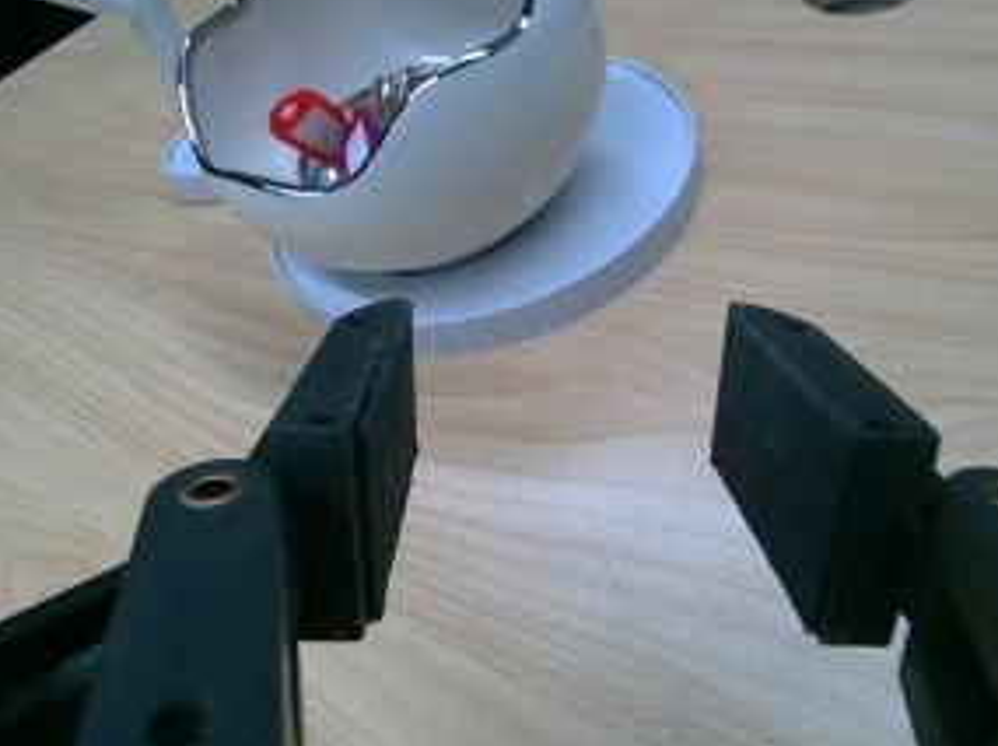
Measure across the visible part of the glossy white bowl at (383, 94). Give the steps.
Physical size ~ 13.4 cm
Edge pixels: (180, 94), (600, 94)
Apparent size = 600 - 180 = 420 px
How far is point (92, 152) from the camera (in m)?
0.42
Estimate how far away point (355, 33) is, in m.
0.29
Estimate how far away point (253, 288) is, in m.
0.30
